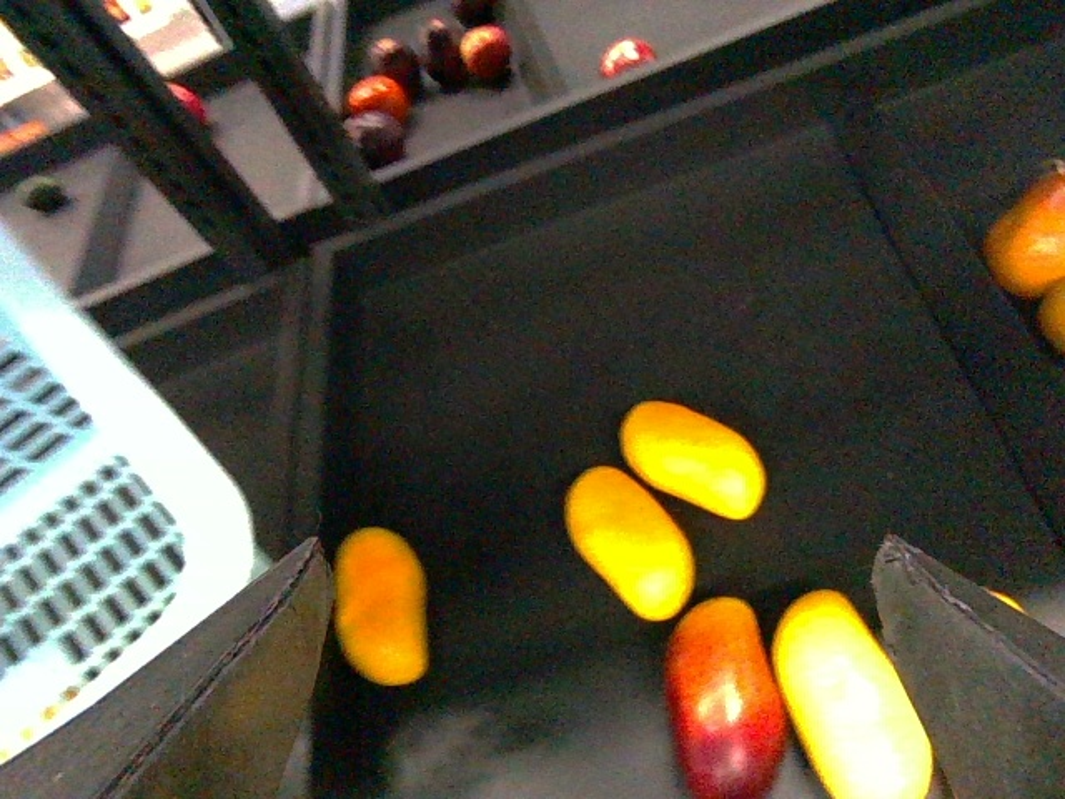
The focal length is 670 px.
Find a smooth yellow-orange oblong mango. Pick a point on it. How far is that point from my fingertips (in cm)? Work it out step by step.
Where the fingertips would meet: pixel (585, 556), depth ≈ 10.0 cm
Smooth yellow-orange oblong mango: pixel (629, 540), depth ≈ 44.8 cm
Forward = object depth - fingertip depth = 44.8 - 10.0 = 34.8 cm
Right of the fingertips ≈ 5.7 cm
Down from the fingertips ≈ 6.7 cm
Total distance = √(forward² + right² + down²) = √(34.8² + 5.7² + 6.7²) = 35.9 cm
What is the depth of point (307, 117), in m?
0.66
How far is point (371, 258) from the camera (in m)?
0.74
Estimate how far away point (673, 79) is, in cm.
69.9
